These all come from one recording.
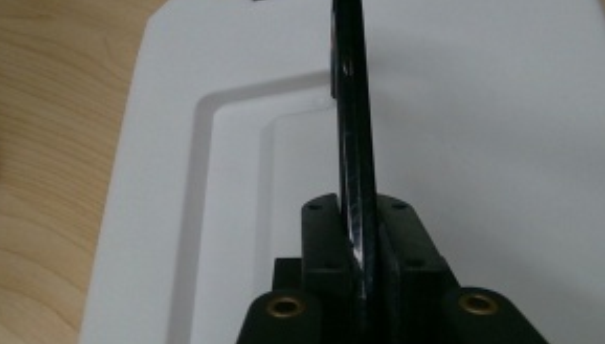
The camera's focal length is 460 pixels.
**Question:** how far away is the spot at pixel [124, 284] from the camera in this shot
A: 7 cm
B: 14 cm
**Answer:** B

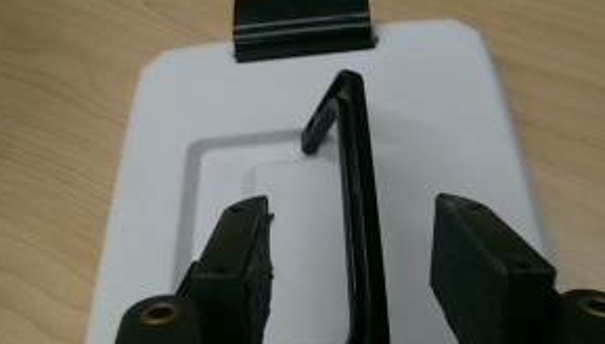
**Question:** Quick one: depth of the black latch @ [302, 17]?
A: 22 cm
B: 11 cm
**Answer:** A

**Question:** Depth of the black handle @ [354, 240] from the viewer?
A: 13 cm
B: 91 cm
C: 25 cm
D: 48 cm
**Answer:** A

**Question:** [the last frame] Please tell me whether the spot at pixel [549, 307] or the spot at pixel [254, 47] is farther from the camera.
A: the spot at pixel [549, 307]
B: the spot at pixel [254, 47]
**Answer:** B

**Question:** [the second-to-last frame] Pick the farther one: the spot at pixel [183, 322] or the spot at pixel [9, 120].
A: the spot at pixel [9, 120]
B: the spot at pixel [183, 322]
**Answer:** A

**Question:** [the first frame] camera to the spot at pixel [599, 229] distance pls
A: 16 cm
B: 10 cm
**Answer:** B

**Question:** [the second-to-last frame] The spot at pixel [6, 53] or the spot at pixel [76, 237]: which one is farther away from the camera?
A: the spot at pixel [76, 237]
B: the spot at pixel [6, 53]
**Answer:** B

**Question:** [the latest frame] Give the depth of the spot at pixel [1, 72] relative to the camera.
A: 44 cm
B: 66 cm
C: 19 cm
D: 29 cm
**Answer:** D

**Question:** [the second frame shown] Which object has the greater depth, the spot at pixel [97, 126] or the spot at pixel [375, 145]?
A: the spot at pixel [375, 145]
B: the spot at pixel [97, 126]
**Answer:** B

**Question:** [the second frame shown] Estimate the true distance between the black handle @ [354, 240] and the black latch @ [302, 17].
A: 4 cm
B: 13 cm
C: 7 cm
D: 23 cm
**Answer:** B

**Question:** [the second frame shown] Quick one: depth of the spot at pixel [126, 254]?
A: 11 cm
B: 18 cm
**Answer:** B

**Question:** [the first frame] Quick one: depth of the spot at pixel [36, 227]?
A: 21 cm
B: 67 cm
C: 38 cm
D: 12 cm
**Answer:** A

